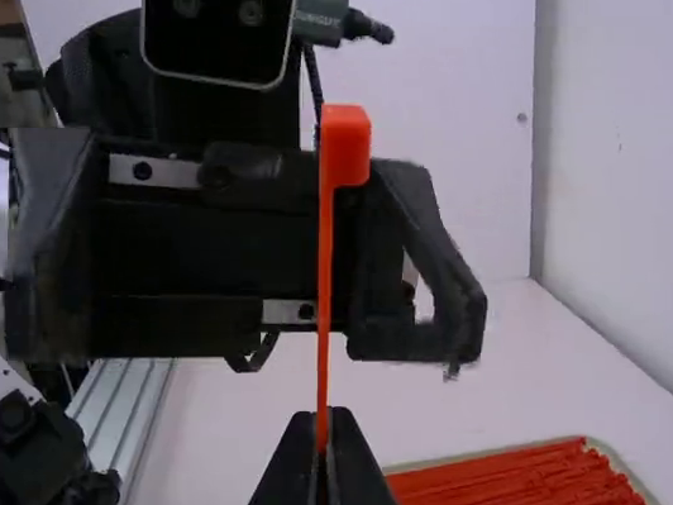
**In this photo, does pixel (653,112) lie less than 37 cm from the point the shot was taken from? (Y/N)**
N

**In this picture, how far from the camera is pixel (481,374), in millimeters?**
699 mm or so.

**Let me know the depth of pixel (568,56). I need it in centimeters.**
Approximately 77.9 cm.

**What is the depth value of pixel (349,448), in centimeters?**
Depth: 7.4 cm.

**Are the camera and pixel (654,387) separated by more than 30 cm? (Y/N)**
Y

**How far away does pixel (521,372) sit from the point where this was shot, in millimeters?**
About 694 mm.

